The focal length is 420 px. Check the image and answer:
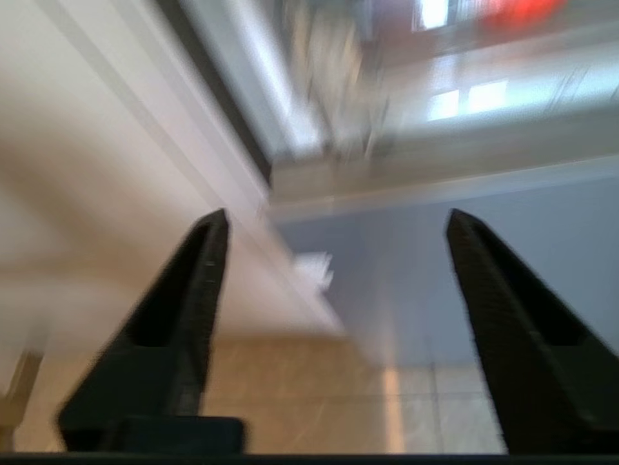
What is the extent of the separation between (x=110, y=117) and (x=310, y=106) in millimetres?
193

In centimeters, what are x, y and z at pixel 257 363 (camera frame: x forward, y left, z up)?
(115.5, 14.5, -36.1)

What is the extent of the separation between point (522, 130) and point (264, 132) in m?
0.230

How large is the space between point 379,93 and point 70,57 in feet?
0.842

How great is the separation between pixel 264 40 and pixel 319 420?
3.144 feet

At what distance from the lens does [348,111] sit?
37.7 cm

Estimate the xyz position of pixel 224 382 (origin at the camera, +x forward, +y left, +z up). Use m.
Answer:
(1.156, 0.239, -0.414)

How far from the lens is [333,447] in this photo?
3.287ft

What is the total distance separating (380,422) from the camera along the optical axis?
100.6 cm

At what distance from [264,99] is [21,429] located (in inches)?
54.99

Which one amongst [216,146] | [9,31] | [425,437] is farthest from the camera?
[425,437]

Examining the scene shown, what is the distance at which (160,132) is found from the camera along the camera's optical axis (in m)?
0.416

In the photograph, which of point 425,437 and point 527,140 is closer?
point 527,140

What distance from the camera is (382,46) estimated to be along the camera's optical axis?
35.2cm

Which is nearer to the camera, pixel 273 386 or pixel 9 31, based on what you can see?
pixel 9 31

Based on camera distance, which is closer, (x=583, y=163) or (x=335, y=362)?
(x=583, y=163)

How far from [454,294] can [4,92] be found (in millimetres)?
563

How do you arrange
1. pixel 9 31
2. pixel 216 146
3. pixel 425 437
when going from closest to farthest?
pixel 9 31, pixel 216 146, pixel 425 437

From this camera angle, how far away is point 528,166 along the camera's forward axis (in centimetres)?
34.4

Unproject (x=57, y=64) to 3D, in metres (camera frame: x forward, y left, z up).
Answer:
(0.341, 0.209, 0.139)

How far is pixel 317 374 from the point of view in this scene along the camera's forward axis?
3.604ft

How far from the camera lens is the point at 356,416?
1029 millimetres

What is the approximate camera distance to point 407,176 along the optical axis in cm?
36.9
